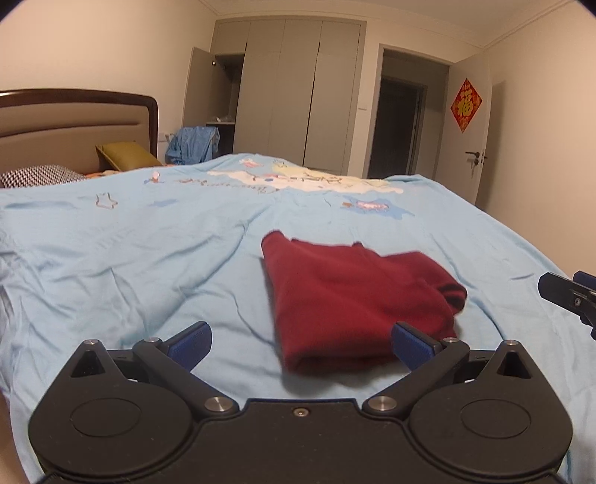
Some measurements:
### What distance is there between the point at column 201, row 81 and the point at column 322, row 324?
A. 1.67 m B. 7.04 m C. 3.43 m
C

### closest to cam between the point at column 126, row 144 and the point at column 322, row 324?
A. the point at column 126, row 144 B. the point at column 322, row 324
B

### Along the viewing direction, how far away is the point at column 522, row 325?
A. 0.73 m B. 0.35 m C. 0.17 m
B

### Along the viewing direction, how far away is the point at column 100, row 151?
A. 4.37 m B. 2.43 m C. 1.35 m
C

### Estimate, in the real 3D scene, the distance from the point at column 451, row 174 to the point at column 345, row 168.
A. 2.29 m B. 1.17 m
B

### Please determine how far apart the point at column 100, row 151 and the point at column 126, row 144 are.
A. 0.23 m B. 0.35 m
A

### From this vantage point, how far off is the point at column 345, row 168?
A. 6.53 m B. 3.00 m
B

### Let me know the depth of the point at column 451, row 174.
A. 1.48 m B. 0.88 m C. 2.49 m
C

